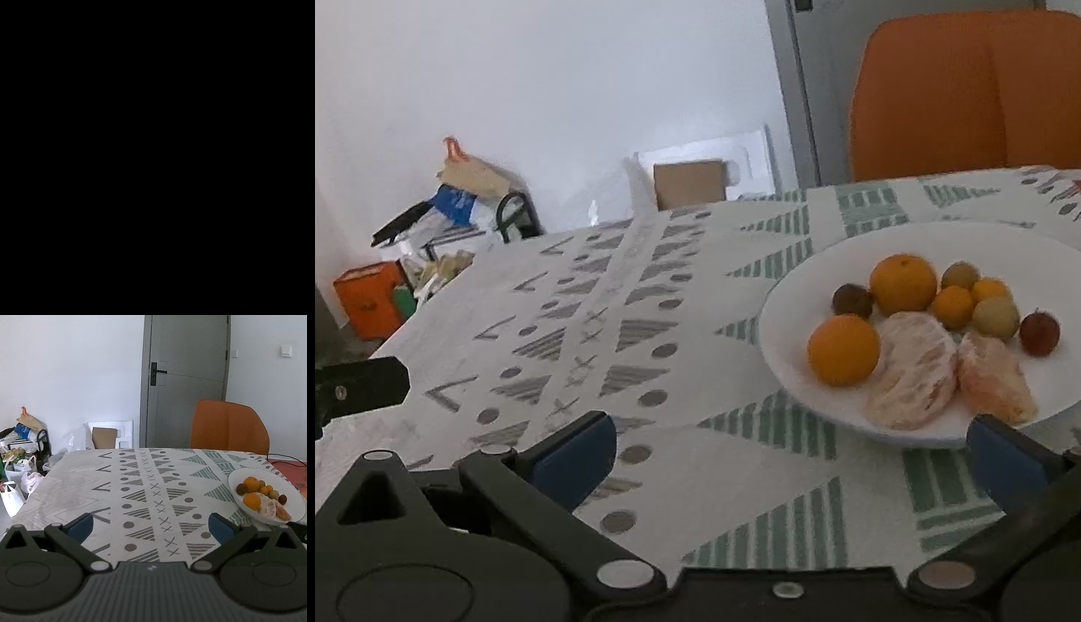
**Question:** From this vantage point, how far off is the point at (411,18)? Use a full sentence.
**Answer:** Measured from the camera, the point at (411,18) is 69.2 inches away.

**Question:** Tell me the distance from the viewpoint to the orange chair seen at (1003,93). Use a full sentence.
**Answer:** From the viewpoint of this photo, the orange chair seen at (1003,93) is 27.1 inches away.

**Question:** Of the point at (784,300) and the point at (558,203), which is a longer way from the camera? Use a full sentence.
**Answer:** Ranking the point at (784,300) and the point at (558,203) by depth, the farther comes out as the point at (558,203).

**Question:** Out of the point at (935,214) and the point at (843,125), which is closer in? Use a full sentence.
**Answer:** From the camera's viewpoint, the closer of the point at (935,214) and the point at (843,125) is the point at (935,214).

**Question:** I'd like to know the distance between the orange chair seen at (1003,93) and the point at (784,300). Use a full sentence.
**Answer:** In the real scene, the orange chair seen at (1003,93) and the point at (784,300) are separated by 24.6 inches, point to point.

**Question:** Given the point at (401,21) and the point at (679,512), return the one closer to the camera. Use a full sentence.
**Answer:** Out of the point at (401,21) and the point at (679,512), closest to the camera is the point at (679,512).

